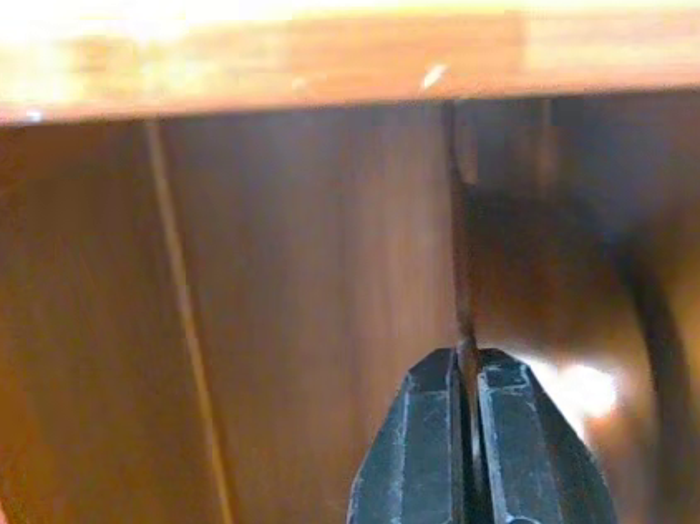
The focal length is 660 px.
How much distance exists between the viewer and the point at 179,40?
0.244ft

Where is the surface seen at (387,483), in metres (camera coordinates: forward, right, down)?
(0.074, 0.004, 0.026)

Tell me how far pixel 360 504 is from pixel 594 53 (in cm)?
5.6

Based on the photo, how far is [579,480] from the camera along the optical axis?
72 mm

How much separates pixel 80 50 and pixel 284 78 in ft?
0.077

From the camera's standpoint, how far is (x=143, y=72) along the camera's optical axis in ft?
0.247

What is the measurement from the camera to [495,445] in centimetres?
7.7

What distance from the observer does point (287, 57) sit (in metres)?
0.073

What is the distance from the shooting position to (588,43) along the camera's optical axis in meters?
0.070

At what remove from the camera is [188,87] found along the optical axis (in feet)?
0.246

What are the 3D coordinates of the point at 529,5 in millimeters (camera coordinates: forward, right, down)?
(70, 19, -27)

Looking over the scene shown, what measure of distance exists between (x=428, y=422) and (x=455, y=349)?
0.023 m

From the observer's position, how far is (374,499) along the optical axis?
0.237 ft

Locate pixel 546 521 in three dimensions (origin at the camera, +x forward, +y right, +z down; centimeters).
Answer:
(6.5, 2.1, 2.7)

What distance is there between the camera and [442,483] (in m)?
0.072
